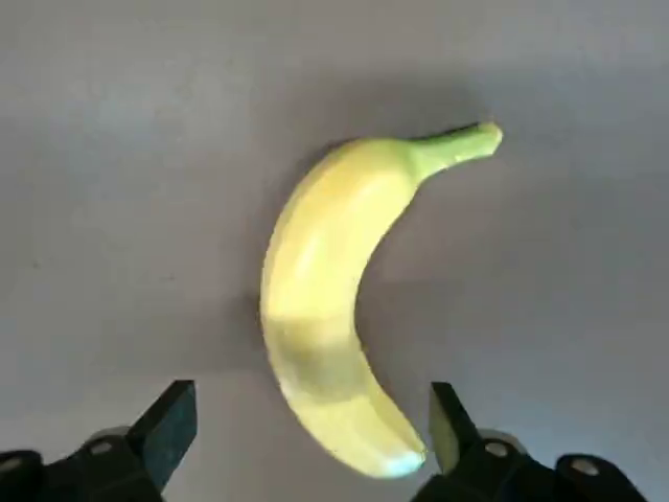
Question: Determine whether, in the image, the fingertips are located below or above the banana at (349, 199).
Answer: Below

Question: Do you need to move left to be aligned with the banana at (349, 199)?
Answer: No

